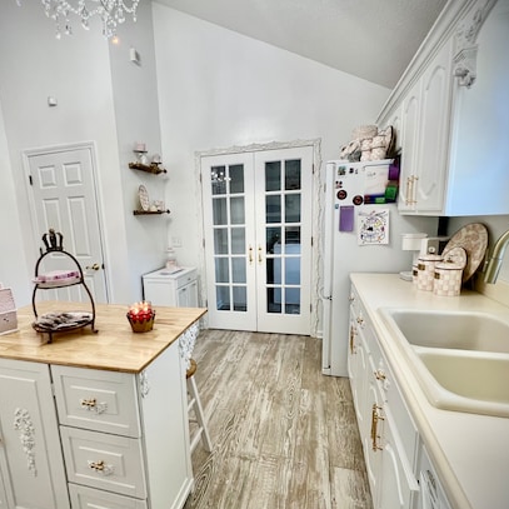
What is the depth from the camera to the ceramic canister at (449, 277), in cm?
168.1
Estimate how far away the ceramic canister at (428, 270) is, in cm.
182.1
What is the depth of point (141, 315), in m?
1.321
